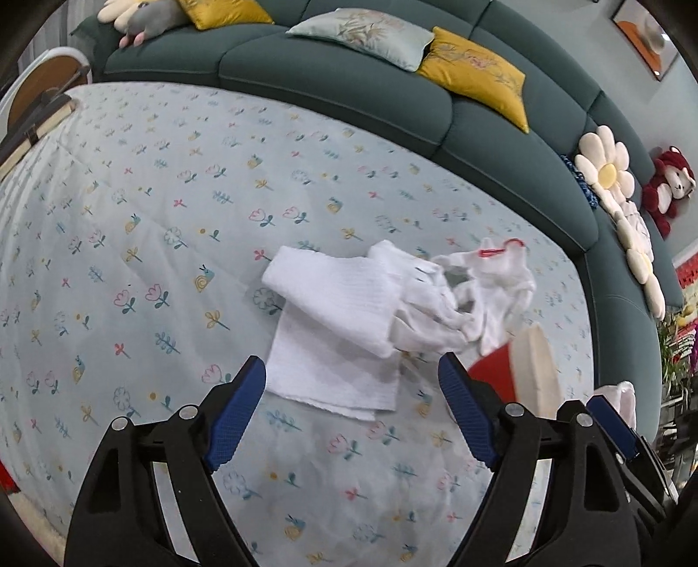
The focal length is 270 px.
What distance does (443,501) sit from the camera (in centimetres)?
15.2

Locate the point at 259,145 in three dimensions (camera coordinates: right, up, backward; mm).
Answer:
(-99, 150, -254)

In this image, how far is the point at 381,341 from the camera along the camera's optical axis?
16.4 centimetres

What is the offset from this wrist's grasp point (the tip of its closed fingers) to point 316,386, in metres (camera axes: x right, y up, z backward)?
(-0.022, -0.034, -0.041)

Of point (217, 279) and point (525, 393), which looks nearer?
point (525, 393)

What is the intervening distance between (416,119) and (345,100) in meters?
0.19

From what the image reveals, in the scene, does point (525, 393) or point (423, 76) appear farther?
point (423, 76)

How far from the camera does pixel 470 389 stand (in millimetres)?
84

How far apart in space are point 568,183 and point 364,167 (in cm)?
86.5

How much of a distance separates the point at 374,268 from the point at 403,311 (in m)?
0.04

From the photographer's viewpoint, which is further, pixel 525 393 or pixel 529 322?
pixel 529 322

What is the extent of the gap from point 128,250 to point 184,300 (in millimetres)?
76

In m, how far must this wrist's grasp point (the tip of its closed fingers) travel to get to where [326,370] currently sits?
0.06

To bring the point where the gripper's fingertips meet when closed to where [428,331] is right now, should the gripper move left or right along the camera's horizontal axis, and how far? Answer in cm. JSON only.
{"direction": "right", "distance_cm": 5.5}

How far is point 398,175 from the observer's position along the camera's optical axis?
29.5 centimetres

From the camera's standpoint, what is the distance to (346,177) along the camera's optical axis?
0.880 ft

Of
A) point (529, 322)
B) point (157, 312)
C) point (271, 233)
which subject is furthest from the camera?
point (529, 322)

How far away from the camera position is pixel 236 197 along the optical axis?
8.58 inches

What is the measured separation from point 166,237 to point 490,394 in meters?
0.24

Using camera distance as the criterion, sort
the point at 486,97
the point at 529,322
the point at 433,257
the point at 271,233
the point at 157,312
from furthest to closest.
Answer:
the point at 486,97, the point at 529,322, the point at 433,257, the point at 271,233, the point at 157,312

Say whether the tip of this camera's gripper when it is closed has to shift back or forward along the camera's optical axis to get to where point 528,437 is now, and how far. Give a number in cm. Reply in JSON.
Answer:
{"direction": "back", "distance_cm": 7.4}

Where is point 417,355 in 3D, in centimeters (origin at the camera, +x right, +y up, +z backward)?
(5.4, -5.7, -20.4)

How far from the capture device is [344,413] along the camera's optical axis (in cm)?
16.8

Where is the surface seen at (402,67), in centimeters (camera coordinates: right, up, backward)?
(15.1, 63.1, -58.8)

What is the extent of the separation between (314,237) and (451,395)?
16.9 cm

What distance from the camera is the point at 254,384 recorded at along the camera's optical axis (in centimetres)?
10.1

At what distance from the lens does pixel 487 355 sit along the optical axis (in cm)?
18.3
